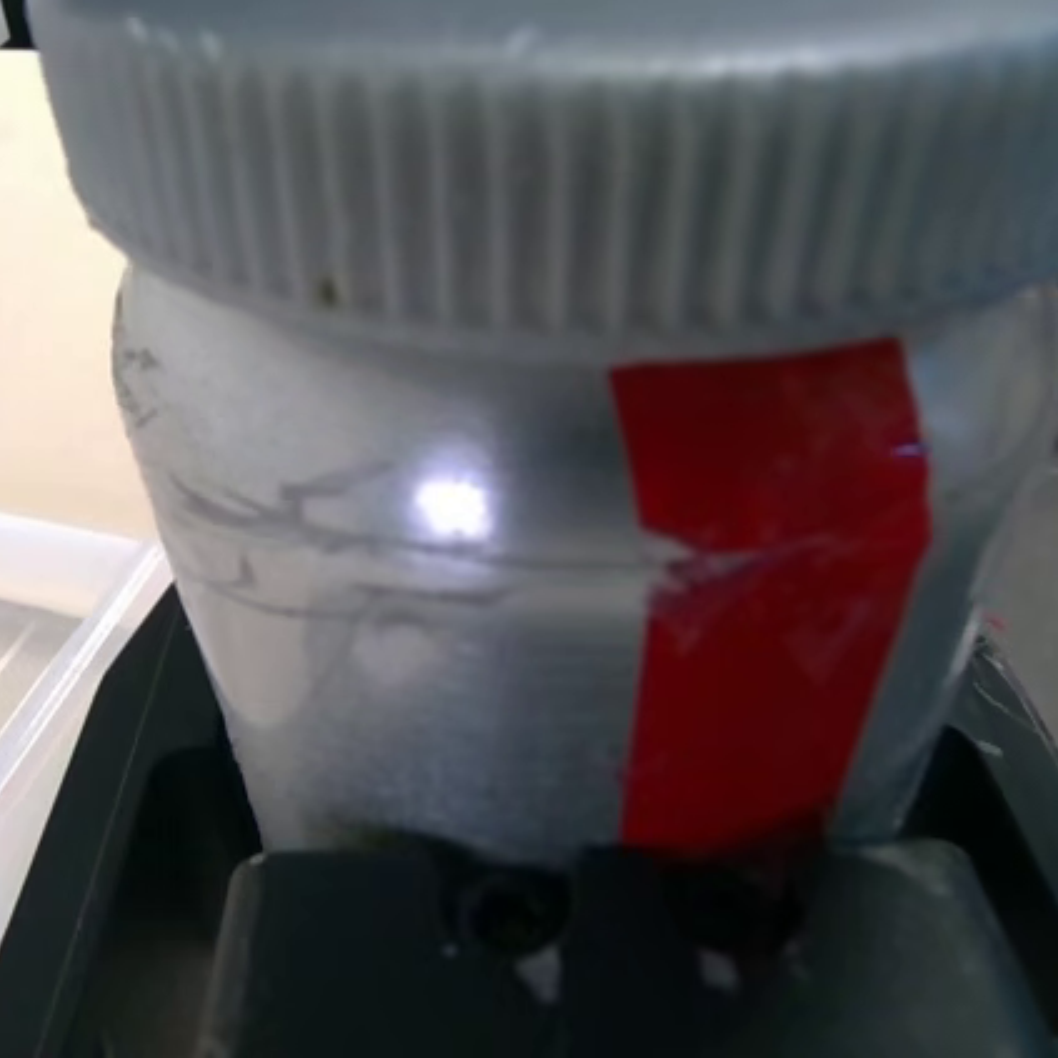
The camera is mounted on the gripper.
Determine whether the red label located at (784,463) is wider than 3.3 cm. Nope.
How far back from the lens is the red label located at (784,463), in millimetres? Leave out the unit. 53
